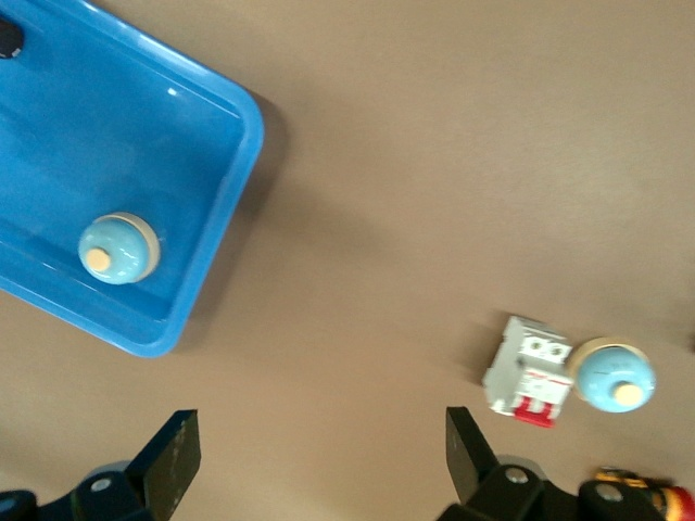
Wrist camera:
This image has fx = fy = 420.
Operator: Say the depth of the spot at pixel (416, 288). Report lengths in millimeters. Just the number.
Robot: 376
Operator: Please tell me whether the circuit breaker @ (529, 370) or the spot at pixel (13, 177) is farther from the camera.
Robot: spot at pixel (13, 177)
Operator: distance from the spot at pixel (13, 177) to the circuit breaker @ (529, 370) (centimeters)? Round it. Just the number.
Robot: 48
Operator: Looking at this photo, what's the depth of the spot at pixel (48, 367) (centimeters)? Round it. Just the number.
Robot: 45
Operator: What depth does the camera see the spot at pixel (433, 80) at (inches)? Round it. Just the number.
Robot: 13
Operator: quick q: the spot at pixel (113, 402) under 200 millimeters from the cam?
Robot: no
